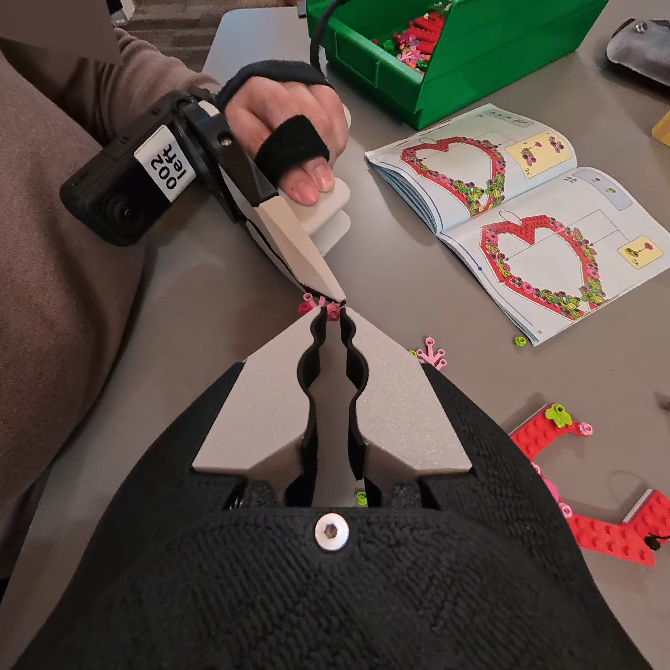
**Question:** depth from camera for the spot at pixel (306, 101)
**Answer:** 17.0 cm or so.

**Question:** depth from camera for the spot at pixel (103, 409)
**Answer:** 21.0 cm or so.

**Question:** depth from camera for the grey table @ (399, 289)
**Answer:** 24.1 cm or so.

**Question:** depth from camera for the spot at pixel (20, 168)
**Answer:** 16.7 cm or so.

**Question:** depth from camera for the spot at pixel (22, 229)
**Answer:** 16.2 cm or so.

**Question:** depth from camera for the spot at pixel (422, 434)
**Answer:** 7.2 cm or so.

